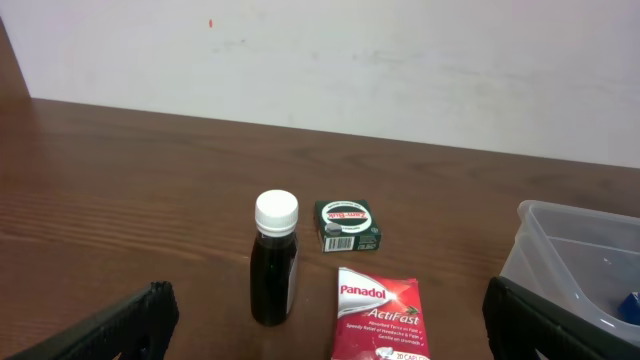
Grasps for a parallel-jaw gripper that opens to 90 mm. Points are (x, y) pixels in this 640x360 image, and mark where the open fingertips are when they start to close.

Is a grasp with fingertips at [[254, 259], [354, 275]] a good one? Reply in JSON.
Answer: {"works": false, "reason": "slips"}

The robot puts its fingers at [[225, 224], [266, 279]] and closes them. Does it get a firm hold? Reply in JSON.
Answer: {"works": false, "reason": "slips"}

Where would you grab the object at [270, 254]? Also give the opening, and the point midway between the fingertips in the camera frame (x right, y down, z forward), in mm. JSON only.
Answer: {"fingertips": [[240, 237], [310, 238]], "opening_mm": 50, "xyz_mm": [-34, 42, 237]}

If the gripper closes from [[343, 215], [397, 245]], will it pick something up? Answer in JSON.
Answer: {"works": false, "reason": "finger_hits_object"}

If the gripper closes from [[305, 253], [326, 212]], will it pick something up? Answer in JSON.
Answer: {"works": false, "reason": "slips"}

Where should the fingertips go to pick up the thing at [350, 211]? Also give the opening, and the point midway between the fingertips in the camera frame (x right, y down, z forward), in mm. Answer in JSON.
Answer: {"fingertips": [[307, 211], [327, 254]], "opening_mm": 74, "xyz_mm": [-6, 56, 363]}

